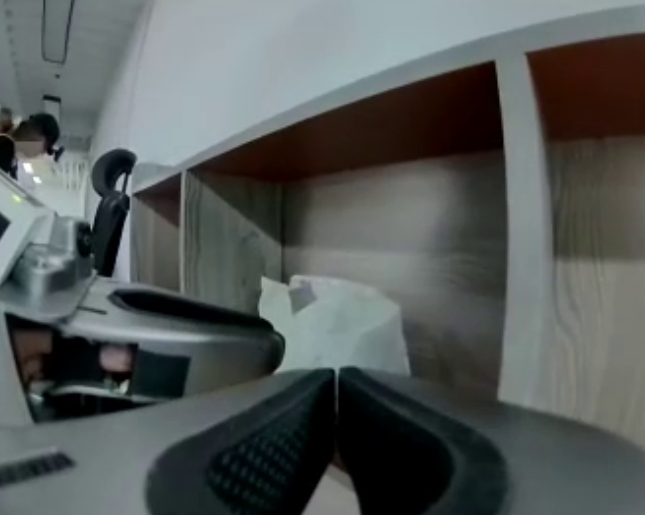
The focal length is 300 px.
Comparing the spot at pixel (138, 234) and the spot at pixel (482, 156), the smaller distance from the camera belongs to the spot at pixel (482, 156).
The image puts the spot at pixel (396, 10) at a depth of 24.4 cm.
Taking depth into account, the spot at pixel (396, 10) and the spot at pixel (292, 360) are 35.5 cm apart.
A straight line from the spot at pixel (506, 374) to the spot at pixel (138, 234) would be 60.7 cm long.
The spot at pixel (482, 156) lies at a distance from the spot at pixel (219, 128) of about 47.3 cm.
